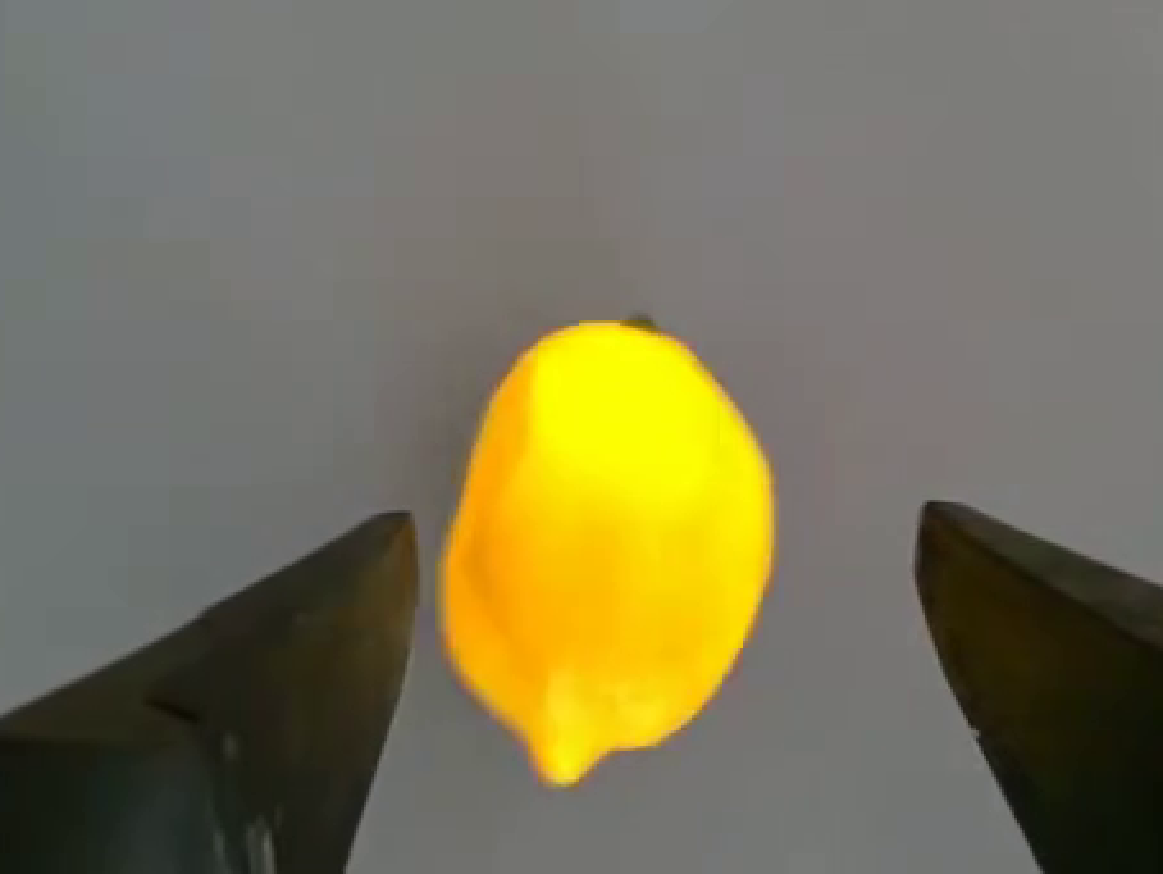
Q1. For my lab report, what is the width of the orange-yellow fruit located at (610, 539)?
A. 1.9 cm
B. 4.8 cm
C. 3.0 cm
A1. B

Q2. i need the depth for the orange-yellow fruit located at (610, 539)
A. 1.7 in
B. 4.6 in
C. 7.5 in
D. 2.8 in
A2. B

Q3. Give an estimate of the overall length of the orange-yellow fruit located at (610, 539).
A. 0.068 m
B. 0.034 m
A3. A

